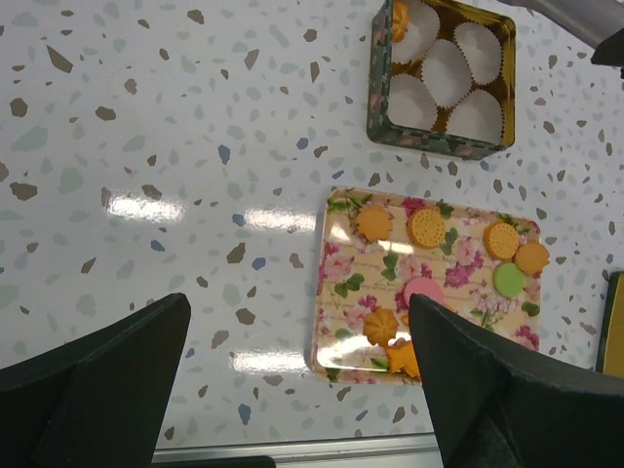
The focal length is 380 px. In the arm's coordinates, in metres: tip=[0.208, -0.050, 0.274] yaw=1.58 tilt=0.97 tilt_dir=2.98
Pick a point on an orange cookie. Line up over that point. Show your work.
Orange cookie: pixel (425, 224)
Where the gripper would land: (247, 287)
Error right in the picture ≈ 0.206 m
Error up in the picture ≈ 0.073 m
Picture right, in the arm's axes = (cos(yaw), sin(yaw)) = (cos(1.58), sin(1.58)) = (-0.009, 1.000)
Picture up, in the arm's axes = (-sin(yaw), cos(yaw)) = (-1.000, -0.009)
Move = error right × picture right + error up × picture up = 0.206 × (-0.009, 1.000) + 0.073 × (-1.000, -0.009) = (-0.075, 0.205) m
Goal = tip + move = (0.208, -0.050) + (-0.075, 0.205) = (0.133, 0.155) m
Length of the move = √((-0.075)² + 0.205²) = 0.218 m
Already lined up (within 0.02 m)? 0.218 ≥ 0.02, so no
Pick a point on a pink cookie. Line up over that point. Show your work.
Pink cookie: pixel (432, 288)
Where the gripper would land: (247, 287)
Error right in the picture ≈ 0.210 m
Error up in the picture ≈ -0.002 m
Picture right, in the arm's axes = (cos(yaw), sin(yaw)) = (cos(1.58), sin(1.58)) = (-0.009, 1.000)
Picture up, in the arm's axes = (-sin(yaw), cos(yaw)) = (-1.000, -0.009)
Move = error right × picture right + error up × picture up = 0.210 × (-0.009, 1.000) + (-0.002) × (-1.000, -0.009) = (0.000, 0.210) m
Goal = tip + move = (0.208, -0.050) + (0.000, 0.210) = (0.208, 0.160) m
Length of the move = √(0.000² + 0.210²) = 0.210 m
Already lined up (within 0.02 m)? 0.210 ≥ 0.02, so no
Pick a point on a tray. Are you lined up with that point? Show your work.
Tray: pixel (382, 265)
Where the gripper would land: (247, 287)
Error right in the picture ≈ 0.154 m
Error up in the picture ≈ 0.025 m
Picture right, in the arm's axes = (cos(yaw), sin(yaw)) = (cos(1.58), sin(1.58)) = (-0.009, 1.000)
Picture up, in the arm's axes = (-sin(yaw), cos(yaw)) = (-1.000, -0.009)
Move = error right × picture right + error up × picture up = 0.154 × (-0.009, 1.000) + 0.025 × (-1.000, -0.009) = (-0.026, 0.154) m
Goal = tip + move = (0.208, -0.050) + (-0.026, 0.154) = (0.182, 0.104) m
Length of the move = √((-0.026)² + 0.154²) = 0.156 m
Lined up (within 0.02 m)? 0.156 ≥ 0.02, so no
